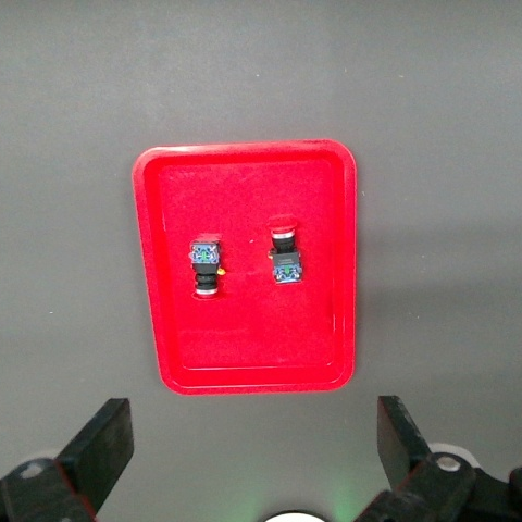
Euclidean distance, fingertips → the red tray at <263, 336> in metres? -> 0.422 m from the fingertips.
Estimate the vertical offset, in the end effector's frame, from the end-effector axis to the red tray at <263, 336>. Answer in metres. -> Move the gripper 0.073 m down.
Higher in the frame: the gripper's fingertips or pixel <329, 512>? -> The gripper's fingertips are higher in the frame.
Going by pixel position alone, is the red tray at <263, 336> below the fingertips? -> No.
